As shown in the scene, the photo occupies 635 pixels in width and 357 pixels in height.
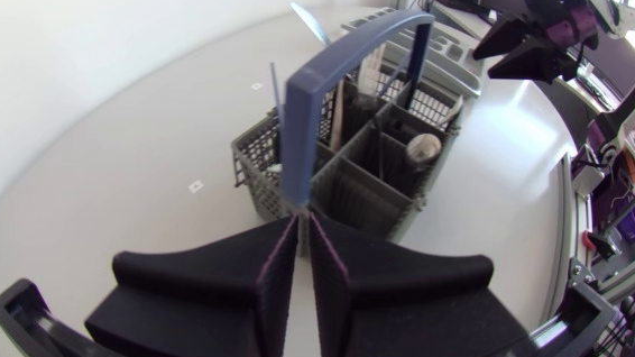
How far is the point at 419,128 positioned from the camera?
0.248m

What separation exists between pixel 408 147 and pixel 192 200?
0.856ft

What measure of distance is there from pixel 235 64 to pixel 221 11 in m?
0.210

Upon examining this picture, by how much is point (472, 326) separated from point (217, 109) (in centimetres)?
44.4

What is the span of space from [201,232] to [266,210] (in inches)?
3.50

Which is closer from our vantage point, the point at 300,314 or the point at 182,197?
the point at 300,314

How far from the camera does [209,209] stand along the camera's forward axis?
0.294 m

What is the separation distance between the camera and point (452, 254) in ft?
0.902

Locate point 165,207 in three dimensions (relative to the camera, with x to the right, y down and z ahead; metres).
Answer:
(-0.196, 0.042, 0.288)

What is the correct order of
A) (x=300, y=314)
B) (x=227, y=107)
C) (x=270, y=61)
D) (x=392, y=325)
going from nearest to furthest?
(x=392, y=325)
(x=300, y=314)
(x=227, y=107)
(x=270, y=61)

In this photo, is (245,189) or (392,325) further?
(245,189)

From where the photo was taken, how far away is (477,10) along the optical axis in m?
1.004

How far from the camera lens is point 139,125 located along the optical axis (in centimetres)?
37.3

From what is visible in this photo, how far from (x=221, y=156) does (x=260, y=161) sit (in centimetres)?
13.5

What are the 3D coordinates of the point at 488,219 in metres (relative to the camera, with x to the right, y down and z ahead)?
(0.245, 0.065, 0.303)

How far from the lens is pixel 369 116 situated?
10.74 inches

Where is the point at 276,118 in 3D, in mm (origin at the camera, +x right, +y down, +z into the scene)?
(-37, -55, 226)

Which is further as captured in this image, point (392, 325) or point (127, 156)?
point (127, 156)

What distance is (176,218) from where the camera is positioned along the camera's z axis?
28.1cm

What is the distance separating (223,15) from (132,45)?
0.264m

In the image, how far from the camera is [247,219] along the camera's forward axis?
0.291 m

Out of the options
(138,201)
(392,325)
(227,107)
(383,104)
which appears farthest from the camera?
(227,107)

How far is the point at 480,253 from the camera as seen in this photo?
274 millimetres
